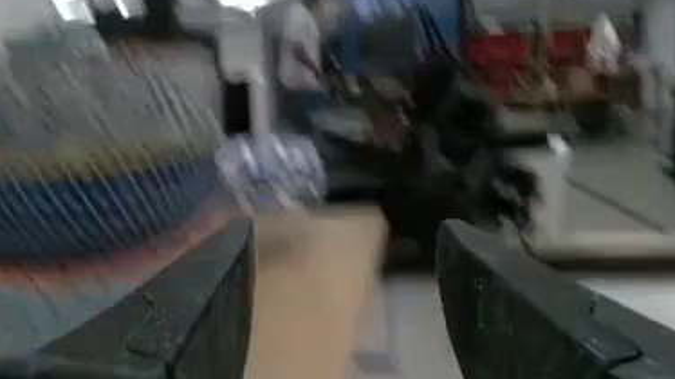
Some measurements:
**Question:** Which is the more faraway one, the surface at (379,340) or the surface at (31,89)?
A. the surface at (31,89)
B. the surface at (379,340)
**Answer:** B

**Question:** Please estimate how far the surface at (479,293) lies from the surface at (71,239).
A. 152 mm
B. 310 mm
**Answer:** A

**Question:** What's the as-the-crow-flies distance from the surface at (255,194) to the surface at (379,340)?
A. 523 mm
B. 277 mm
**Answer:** B

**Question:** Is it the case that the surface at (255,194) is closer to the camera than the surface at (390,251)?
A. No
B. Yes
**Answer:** B

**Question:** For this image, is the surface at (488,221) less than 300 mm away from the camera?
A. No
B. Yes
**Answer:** A

